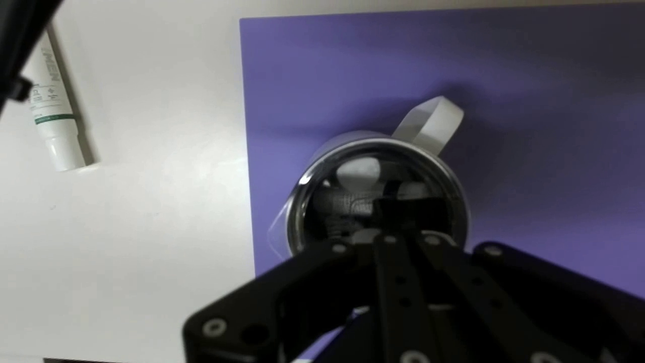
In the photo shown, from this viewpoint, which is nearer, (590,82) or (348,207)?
(348,207)

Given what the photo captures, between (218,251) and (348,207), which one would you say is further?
(218,251)

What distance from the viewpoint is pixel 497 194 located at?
0.272m

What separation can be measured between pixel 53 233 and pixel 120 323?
0.293 ft

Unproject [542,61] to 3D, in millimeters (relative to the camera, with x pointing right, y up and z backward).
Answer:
(149, 83, -251)

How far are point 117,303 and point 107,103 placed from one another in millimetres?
159

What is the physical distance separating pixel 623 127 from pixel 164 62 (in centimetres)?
32.5

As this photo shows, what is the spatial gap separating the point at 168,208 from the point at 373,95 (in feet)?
0.573

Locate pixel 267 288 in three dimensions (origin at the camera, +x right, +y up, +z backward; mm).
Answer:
(-15, -28, -100)

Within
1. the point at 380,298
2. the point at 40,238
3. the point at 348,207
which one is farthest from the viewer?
the point at 40,238

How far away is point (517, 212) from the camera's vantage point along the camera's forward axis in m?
0.274

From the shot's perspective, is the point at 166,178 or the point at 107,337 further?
the point at 107,337

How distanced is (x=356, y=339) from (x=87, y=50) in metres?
0.277

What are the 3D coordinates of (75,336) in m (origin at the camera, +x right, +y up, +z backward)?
(-0.207, -0.127, -0.308)

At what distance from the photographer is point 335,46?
252mm

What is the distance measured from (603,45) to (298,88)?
0.207m

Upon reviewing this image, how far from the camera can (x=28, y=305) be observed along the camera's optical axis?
0.995 ft

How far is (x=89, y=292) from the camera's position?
0.299 m

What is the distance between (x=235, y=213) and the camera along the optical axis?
280 mm

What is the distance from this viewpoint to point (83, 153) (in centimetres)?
27.5

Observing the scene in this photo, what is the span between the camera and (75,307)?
30.2 cm

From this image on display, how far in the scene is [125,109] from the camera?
26.7 centimetres

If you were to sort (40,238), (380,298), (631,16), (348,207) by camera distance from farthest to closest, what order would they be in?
(40,238)
(631,16)
(348,207)
(380,298)
